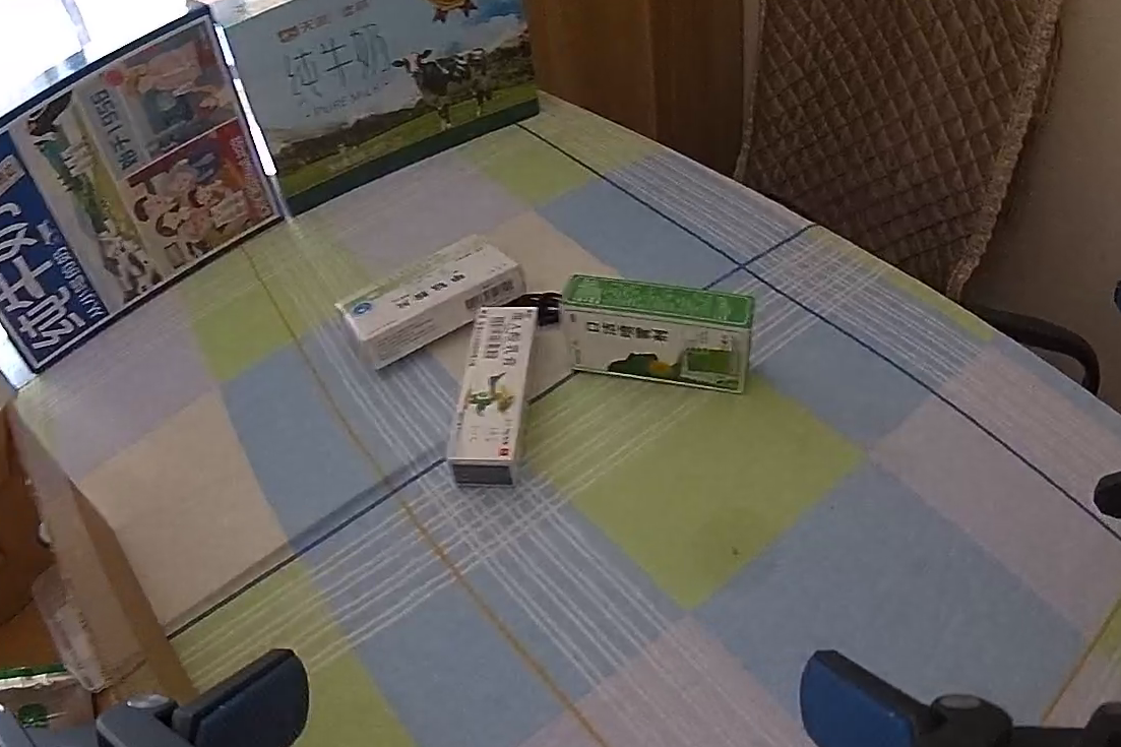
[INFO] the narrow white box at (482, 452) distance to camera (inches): 16.5
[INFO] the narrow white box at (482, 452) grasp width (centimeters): 3.9
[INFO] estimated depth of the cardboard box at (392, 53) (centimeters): 58.5
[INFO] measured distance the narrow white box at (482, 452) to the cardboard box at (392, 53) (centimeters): 40.7
